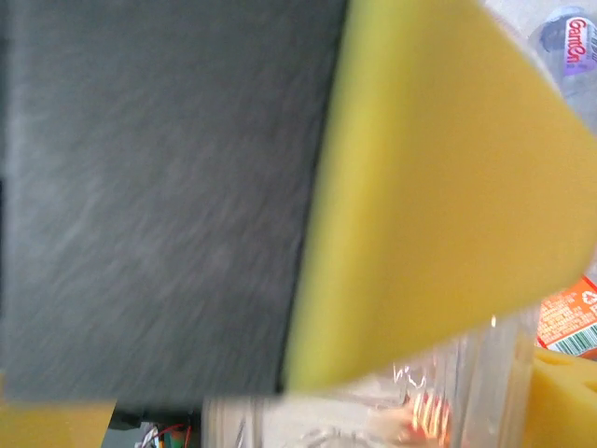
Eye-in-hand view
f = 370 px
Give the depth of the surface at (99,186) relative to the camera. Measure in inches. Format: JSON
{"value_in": 1.3}

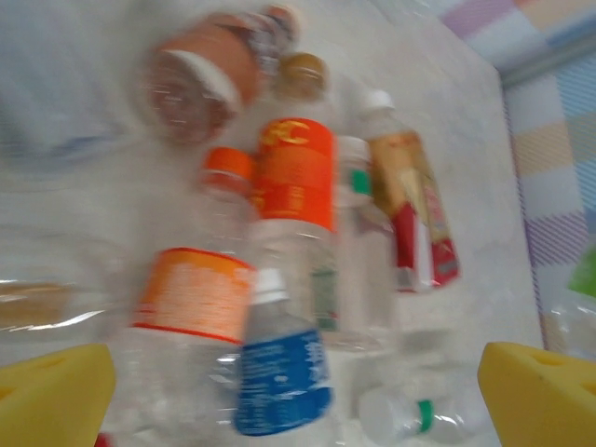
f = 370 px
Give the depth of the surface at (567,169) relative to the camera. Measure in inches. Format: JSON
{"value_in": 25.9}

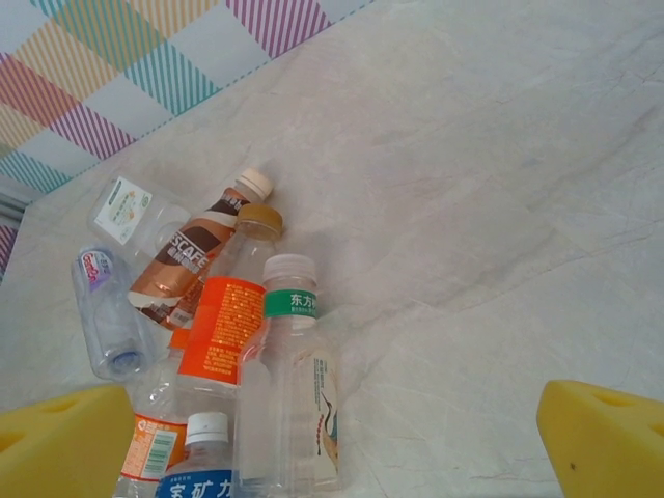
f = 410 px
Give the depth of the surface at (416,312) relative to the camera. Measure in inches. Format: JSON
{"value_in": 11.2}

